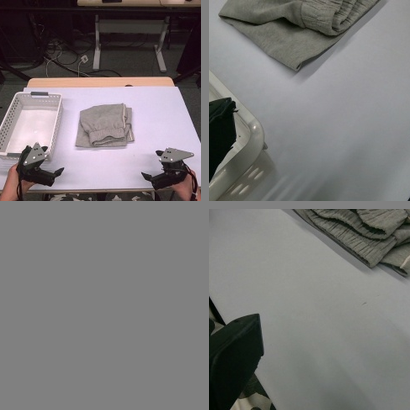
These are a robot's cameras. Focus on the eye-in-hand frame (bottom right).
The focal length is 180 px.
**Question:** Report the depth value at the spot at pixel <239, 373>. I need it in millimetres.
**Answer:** 73 mm

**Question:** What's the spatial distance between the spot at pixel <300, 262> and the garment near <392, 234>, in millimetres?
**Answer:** 110 mm

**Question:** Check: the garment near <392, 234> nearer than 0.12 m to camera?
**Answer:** nope

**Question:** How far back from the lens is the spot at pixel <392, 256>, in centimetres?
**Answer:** 19.9 cm

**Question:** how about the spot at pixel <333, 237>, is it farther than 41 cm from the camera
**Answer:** nope

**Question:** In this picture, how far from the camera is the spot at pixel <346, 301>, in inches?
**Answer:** 7.3 in

